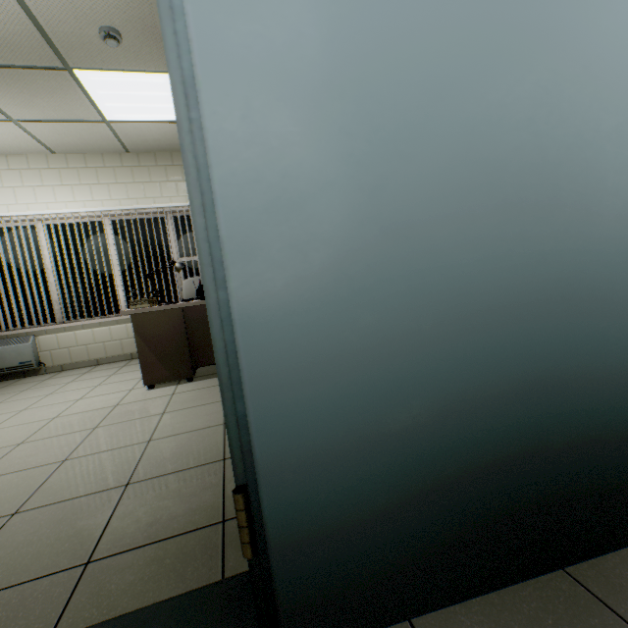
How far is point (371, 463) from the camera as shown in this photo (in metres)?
0.78

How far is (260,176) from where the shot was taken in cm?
67

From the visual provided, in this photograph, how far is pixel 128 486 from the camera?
65.1 inches

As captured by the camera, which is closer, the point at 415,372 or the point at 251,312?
the point at 251,312

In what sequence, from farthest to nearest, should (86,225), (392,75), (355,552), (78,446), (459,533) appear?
(86,225) > (78,446) > (459,533) > (355,552) > (392,75)

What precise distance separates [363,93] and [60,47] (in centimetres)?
373

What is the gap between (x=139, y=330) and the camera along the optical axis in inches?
129

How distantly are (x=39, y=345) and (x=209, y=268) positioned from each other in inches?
228

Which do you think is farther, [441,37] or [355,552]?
[355,552]

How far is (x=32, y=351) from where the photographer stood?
476 cm

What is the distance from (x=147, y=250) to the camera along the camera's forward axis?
5352mm

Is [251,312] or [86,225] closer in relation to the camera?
[251,312]

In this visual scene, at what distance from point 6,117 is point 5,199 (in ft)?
4.72

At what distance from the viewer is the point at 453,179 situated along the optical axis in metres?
0.75

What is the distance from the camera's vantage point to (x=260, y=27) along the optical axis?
0.64 meters

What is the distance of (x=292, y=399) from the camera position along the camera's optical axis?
28.5 inches

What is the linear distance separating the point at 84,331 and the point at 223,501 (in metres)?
4.89

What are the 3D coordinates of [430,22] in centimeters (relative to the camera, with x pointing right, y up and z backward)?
(26, 66, -71)

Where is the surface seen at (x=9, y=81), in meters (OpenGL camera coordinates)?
(-3.07, 2.34, -3.17)

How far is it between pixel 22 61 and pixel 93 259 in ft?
9.20

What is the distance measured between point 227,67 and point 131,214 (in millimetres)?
5460

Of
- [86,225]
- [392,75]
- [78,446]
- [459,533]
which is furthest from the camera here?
[86,225]

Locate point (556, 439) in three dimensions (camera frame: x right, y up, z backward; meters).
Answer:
(0.68, -0.35, -0.87)
